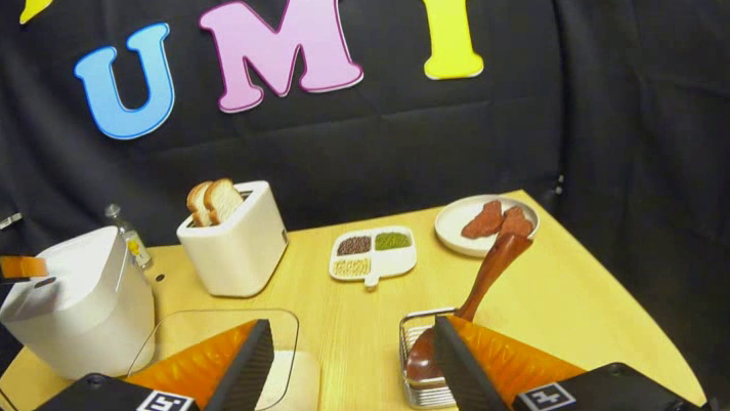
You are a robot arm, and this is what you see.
Checking: how far is the wooden spoon near (475, 294) from my camera right now? Roughly is fine. -> Roughly 30 cm from the viewpoint.
Between the table near (594, 315) and the chopstick holder near (431, 397), which is further from where the shot was taken? -> The table lies farther out.
If I'm looking through this camera, how far away is the point at (281, 87)? Roughly is fine. -> Around 70 cm.
